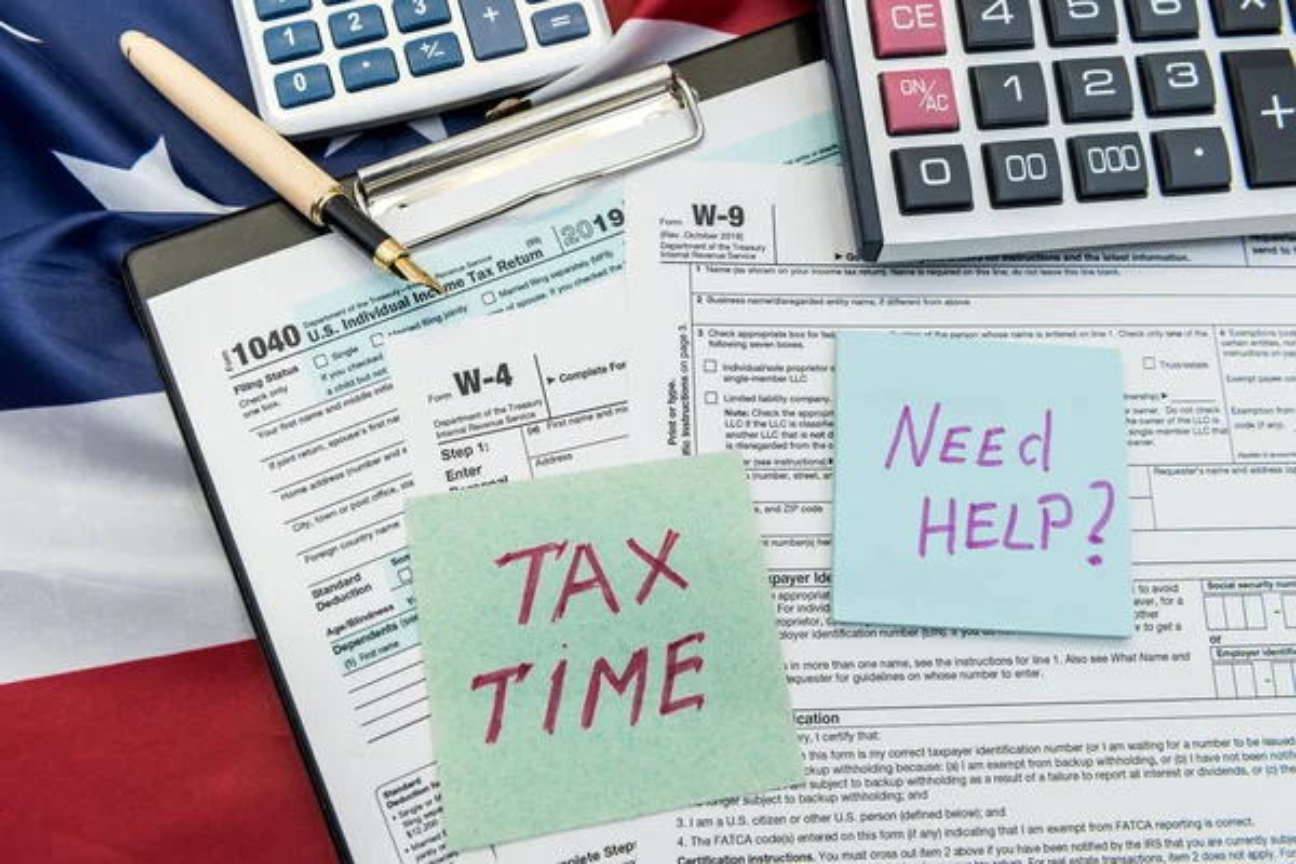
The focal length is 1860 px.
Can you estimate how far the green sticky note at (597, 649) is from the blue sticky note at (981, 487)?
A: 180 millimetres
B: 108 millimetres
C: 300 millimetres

B

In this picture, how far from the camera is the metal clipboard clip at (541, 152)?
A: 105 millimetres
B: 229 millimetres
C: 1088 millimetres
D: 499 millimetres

D

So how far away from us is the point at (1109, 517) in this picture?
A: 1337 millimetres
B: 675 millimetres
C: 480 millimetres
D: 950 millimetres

C

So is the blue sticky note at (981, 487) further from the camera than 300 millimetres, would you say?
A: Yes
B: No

A

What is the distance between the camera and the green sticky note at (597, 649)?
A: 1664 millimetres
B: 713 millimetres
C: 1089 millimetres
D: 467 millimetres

D

